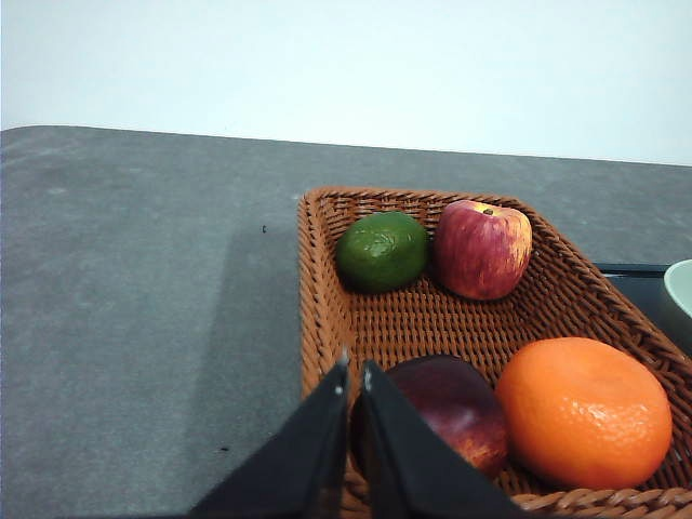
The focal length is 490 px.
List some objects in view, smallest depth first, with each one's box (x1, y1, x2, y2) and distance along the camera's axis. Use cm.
1. red apple: [350, 355, 507, 478], 20.8 cm
2. orange fruit: [496, 337, 673, 489], 21.2 cm
3. brown wicker basket: [298, 187, 692, 518], 34.0 cm
4. red apple: [434, 200, 532, 300], 34.0 cm
5. black tray: [596, 263, 675, 337], 44.3 cm

